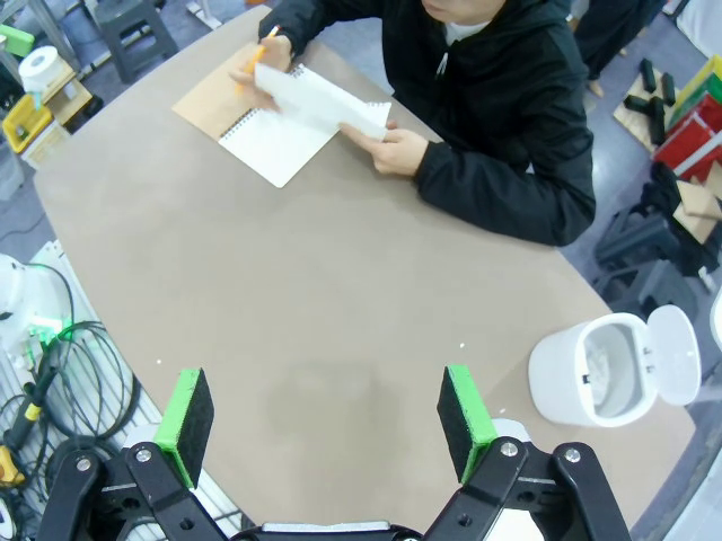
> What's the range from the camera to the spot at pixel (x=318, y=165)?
~24.1 inches
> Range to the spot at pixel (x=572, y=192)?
~21.4 inches
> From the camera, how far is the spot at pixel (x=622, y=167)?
~67.5 inches
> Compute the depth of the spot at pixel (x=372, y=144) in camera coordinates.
~22.1 inches
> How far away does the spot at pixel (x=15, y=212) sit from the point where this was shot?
~57.3 inches
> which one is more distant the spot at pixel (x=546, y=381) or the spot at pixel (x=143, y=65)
the spot at pixel (x=143, y=65)
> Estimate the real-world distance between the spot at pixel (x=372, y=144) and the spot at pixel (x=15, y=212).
~75.6 inches
